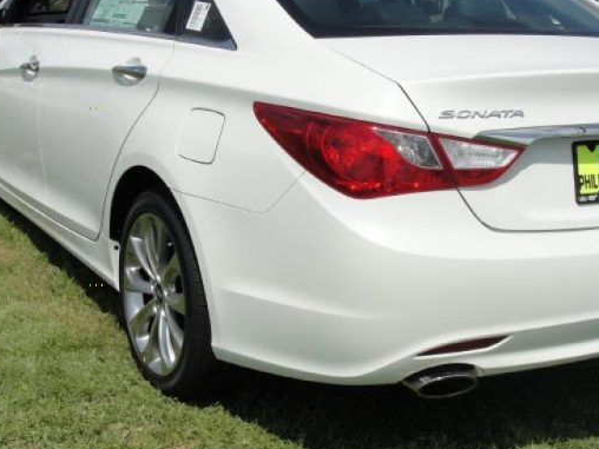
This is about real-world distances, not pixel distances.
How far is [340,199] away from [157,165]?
0.83 meters

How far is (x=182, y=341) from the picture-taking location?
339 centimetres

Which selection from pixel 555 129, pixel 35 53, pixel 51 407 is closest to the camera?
pixel 555 129

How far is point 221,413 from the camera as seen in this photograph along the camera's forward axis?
3.40m

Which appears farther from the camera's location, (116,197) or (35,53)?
(35,53)

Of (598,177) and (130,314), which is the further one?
(130,314)

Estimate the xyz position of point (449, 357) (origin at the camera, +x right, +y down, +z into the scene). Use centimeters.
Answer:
(40, 36, 284)

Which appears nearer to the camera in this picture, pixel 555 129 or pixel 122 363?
pixel 555 129

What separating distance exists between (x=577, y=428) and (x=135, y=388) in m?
1.46

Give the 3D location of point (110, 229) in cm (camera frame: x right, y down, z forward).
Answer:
(-68, 2, 385)

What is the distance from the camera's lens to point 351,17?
130 inches

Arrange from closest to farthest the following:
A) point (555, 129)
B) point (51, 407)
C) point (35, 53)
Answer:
point (555, 129) → point (51, 407) → point (35, 53)

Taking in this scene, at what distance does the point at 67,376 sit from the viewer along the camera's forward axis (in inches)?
144

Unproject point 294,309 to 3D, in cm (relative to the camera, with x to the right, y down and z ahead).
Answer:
(-1, 23, 289)

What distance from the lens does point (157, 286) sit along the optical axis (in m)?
3.57

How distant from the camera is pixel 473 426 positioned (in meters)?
3.39

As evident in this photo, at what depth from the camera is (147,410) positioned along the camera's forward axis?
134 inches

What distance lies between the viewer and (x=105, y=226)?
3882 millimetres

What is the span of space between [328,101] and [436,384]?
32.5 inches

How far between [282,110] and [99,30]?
56.6 inches

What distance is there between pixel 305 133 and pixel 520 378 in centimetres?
143

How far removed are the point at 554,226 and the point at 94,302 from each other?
2.23 metres

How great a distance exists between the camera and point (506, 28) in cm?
338
